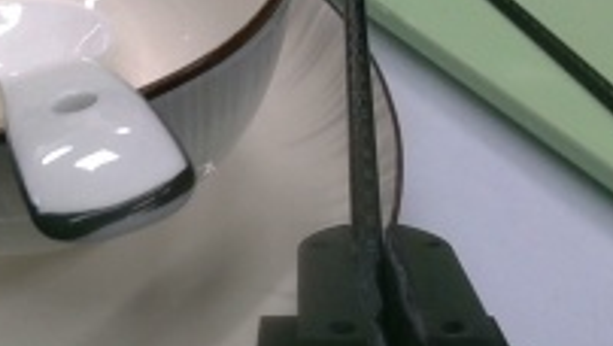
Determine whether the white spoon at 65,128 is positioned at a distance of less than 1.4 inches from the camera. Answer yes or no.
no
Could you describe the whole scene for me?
A white bowl with a dark brown rim sits on a pale plate at the left, and a glossy white spoon handle with a dark end hangs over the bowl's edge. A black gripper reaches up from the bottom of the view. At the upper right, a light green flat object with a dark strip across it lies on a pale surface.
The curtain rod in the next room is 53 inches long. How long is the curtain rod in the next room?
53 inches
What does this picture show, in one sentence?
It is a close-up of a white spoon resting in a dark-rimmed white bowl on a plate, with a black gripper in front.
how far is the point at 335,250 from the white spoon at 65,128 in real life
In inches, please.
1.6 inches
